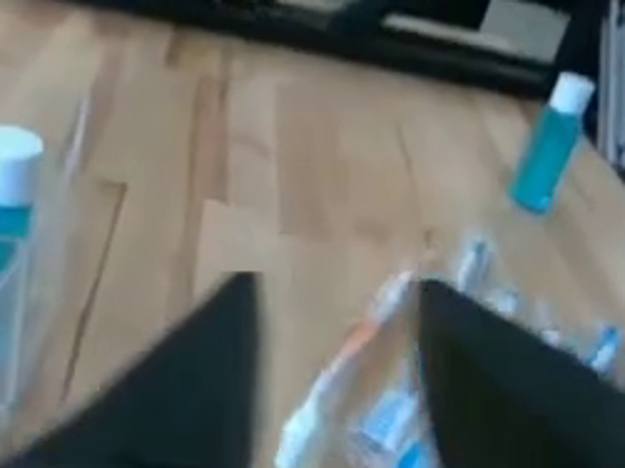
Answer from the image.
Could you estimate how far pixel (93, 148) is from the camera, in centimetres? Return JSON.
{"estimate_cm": 49.9}
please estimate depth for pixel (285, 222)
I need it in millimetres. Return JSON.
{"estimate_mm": 480}
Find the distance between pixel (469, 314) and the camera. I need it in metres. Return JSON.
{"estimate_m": 0.095}
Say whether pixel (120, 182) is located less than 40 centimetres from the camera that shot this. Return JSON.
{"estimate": false}
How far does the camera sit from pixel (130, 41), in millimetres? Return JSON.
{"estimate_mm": 666}
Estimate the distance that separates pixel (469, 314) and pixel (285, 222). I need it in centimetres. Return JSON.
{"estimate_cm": 38.6}
